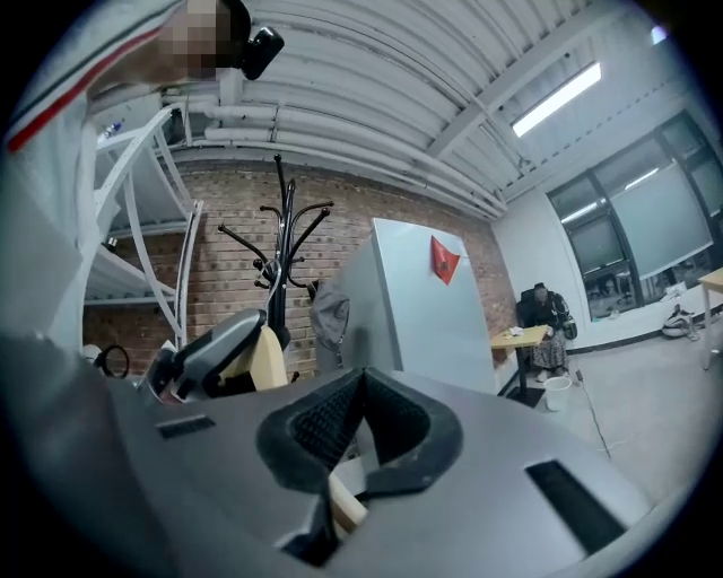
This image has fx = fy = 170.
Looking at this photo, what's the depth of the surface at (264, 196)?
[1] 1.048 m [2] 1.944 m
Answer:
1
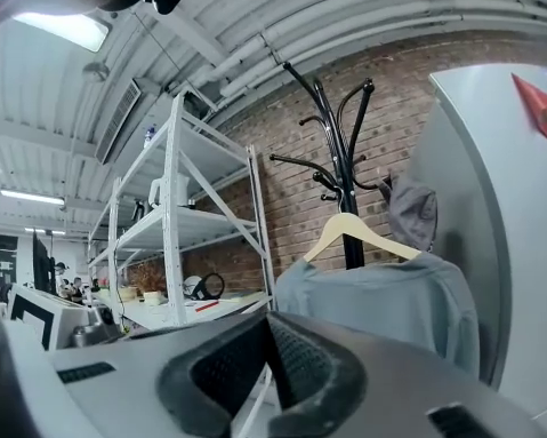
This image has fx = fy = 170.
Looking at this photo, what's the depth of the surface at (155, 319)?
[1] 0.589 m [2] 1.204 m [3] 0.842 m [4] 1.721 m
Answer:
1
